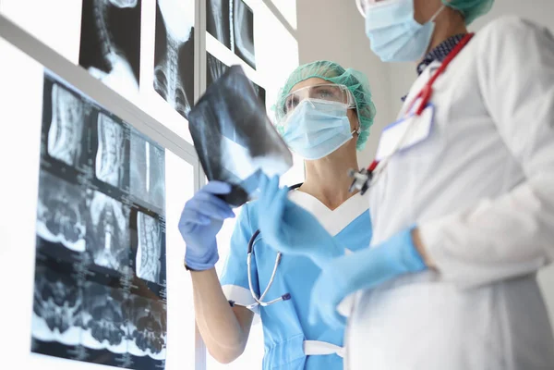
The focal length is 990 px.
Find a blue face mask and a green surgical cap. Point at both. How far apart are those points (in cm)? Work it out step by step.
Blue face mask: pixel (317, 129), depth ≈ 225.6 cm
Green surgical cap: pixel (338, 79), depth ≈ 237.5 cm
Difference in the image plane ≈ 13.8 cm
Depth difference = 237.5 - 225.6 = 11.9 cm
Straight-line distance = sqrt(difference in the image plane^2 + depth difference^2) = sqrt(13.8^2 + 11.9^2) = 18.2 cm
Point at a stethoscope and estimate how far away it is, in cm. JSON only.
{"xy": [424, 98], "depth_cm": 157.2}
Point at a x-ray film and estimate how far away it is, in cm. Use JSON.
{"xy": [235, 136], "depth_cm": 183.2}
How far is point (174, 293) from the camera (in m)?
2.491
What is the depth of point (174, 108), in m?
2.521
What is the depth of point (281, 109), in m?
2.375
